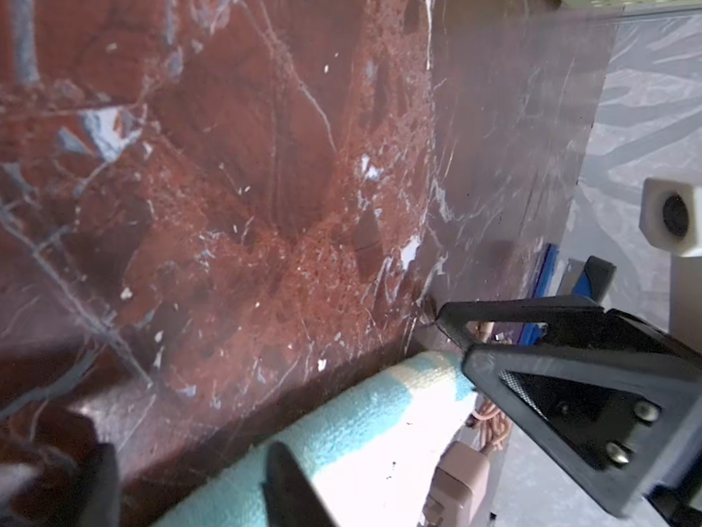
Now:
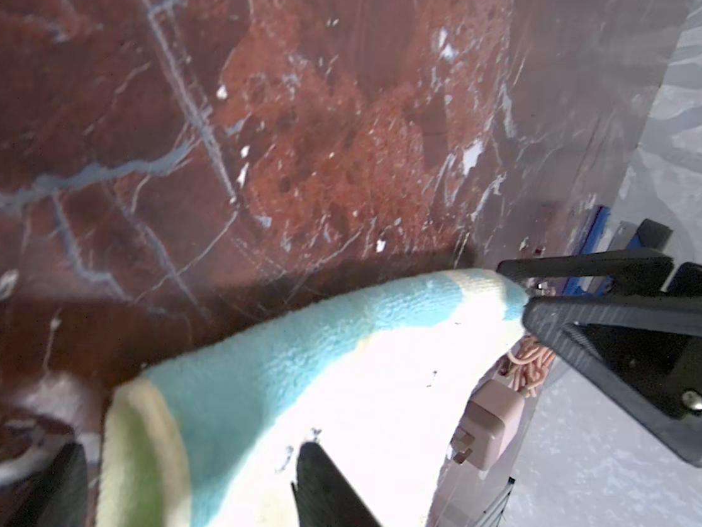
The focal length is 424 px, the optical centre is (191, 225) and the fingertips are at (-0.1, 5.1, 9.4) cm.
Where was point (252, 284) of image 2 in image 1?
[180, 454]
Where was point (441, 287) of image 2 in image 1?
[387, 395]
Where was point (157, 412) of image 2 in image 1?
out of view
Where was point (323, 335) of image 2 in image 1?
[257, 503]
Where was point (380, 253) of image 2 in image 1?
[323, 370]
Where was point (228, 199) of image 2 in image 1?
[145, 386]
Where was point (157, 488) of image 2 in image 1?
out of view
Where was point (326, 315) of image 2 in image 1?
[261, 472]
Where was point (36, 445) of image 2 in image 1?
out of view
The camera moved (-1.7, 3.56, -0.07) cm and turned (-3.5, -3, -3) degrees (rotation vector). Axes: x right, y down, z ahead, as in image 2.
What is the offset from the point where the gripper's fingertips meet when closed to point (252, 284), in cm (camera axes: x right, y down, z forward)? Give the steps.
Match in image 1: (180, 454)
Lens distortion: small
Without the rotation = (180, 454) rotated by (3.5, 3, 3) degrees = (191, 421)
Shift in y = 421 − 284 = 137 px
Pixels from centre = 421 − 225 = 196 px
Depth = (focal length × move down − pixels from centre × move ahead) ÷ shift = (424 × 3.56 − 196 × (-0.07)) ÷ 137 = (1509.44 − (-13.72)) ÷ 137 = 1523.16 ÷ 137 = 11.1 cm
Right of the camera = (x − centre x) × depth ÷ focal length = (252 − 191) × 11.1 ÷ 424 = 1.6 cm
Down from the camera = (y − centre y) × depth ÷ focal length = (284 − 225) × 11.1 ÷ 424 = 1.5 cm
From the fingertips = (right, down, depth) − fingertips = (1.6, 1.5, 11.1) − (-0.1, 5.1, 9.4) = (1.7, -3.6, 1.7) cm
If I closed now, would that point be between the fingertips? no
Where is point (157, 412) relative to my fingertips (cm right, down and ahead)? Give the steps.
Match in image 1: out of view, so can't triangulate
Depth by eye ≈ 8.8 cm
Right of the camera ≈ -0.7 cm
Down from the camera ≈ 3.6 cm
From the fingertips = (right, down, depth) − fingertips = (-0.7, 3.6, 8.8) − (-0.1, 5.1, 9.4) = (-0.6, -1.5, -0.6) cm
If I closed now, would that point be between the fingertips? maybe
